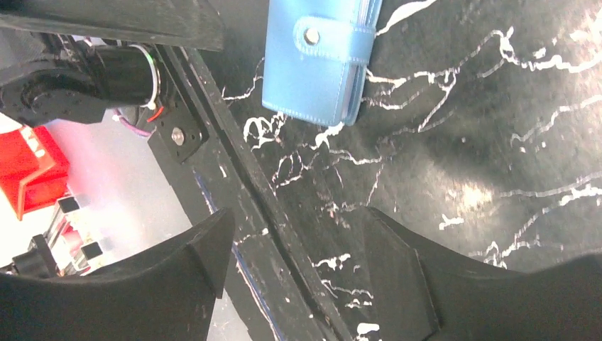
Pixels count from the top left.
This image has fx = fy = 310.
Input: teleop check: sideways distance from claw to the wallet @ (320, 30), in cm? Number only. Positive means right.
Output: 2.0
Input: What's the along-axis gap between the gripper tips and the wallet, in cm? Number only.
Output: 9.6
